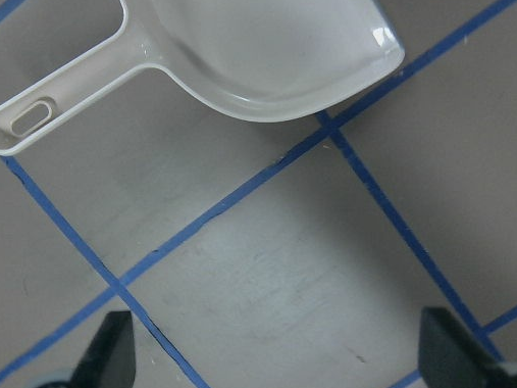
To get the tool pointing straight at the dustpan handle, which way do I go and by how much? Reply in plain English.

Shift 158 mm left and 65 mm up.

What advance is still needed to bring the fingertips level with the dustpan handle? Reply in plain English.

Looks like 197 mm.

